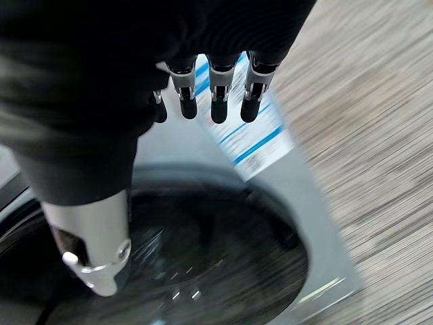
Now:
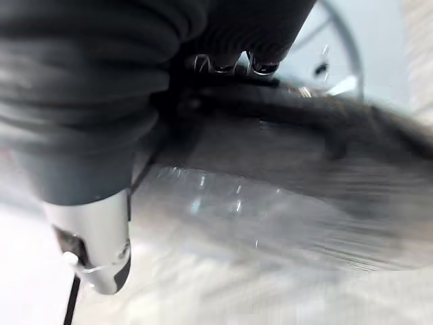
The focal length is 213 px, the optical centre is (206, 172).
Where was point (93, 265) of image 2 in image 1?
on the gripper
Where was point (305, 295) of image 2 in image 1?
out of view
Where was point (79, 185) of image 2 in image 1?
on the gripper
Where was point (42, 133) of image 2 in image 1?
on the gripper
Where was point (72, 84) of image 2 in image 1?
on the gripper
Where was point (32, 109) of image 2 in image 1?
on the gripper
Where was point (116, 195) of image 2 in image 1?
on the gripper
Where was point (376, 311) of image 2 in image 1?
out of view
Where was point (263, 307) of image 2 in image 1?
out of view
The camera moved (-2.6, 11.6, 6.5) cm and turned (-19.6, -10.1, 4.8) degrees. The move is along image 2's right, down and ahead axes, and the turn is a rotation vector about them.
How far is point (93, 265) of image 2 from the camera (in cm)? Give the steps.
In image 1: it moves with the camera, so can't triangulate
Depth by eye: about 12.0 cm
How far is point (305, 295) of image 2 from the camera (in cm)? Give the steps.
In image 1: out of view, so can't triangulate
Depth by eye: about 49.6 cm
